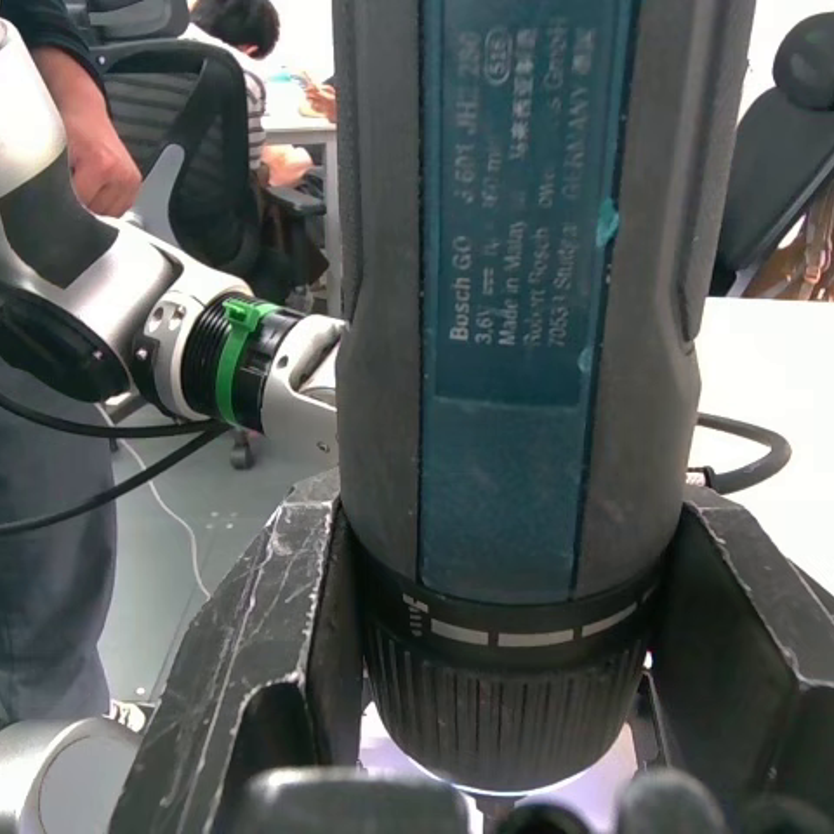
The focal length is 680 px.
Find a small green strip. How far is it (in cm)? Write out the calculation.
Location: (245, 313)
Edge pixels: (215, 399), (252, 302)
Size in pixels = √((252 - 215)² + (399 - 302)²) = 104 px
Real size ≈ 4.2 cm
Depth = focal length · real size / size in pixels = 680 · 4.2 / 104 = 27.5 cm
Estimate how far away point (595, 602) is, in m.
0.069
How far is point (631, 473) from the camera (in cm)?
6.4
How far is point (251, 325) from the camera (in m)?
0.267
